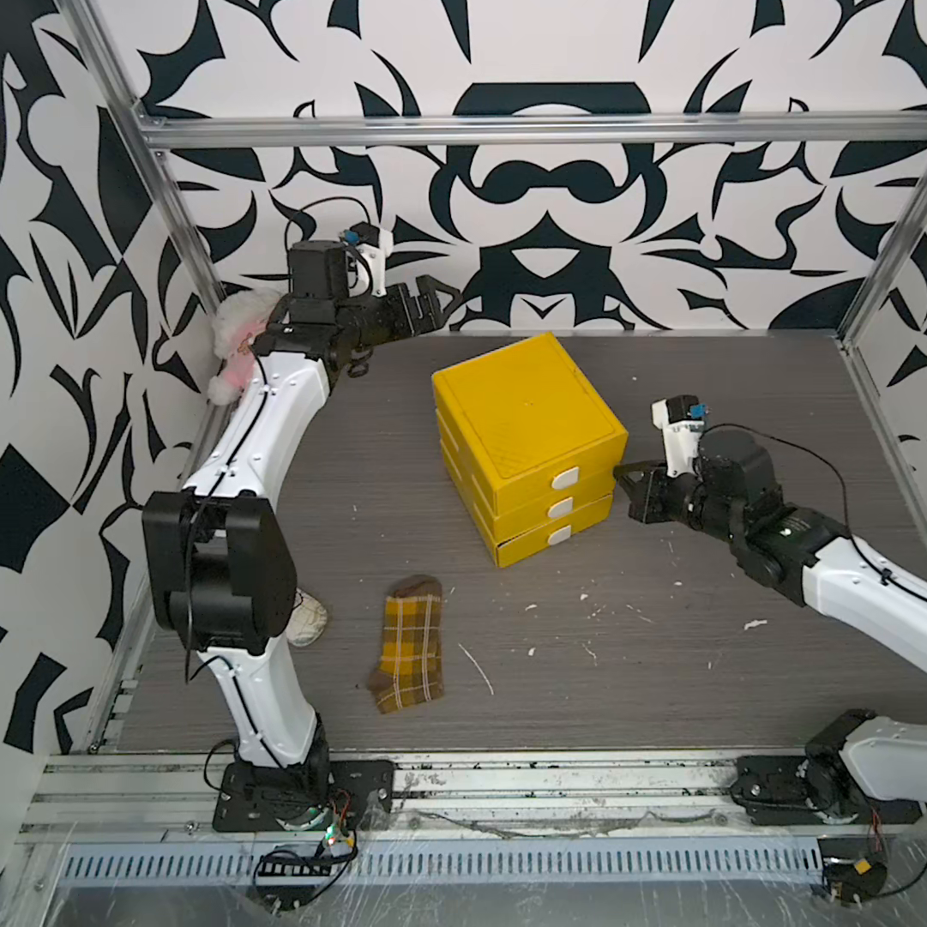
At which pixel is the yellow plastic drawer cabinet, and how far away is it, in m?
(532, 453), 0.801 m
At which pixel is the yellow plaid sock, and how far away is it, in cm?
(411, 672), 83.2 cm
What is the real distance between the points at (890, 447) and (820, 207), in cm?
43.0
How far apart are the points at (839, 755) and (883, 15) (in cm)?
89.1
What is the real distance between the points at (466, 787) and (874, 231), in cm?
104.7
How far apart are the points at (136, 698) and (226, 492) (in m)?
0.52
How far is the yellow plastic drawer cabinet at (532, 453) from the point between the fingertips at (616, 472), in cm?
11.5
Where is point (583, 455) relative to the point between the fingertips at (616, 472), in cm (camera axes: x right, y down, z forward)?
-4.5, -2.3, -3.0
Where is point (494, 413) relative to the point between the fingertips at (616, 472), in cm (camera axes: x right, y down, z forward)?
-15.6, -7.4, 0.8
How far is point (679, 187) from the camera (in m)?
1.05
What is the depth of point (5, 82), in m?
0.72
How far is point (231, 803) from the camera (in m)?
0.74
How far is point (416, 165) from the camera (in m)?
1.01
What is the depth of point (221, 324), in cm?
111.4
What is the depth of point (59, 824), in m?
0.74
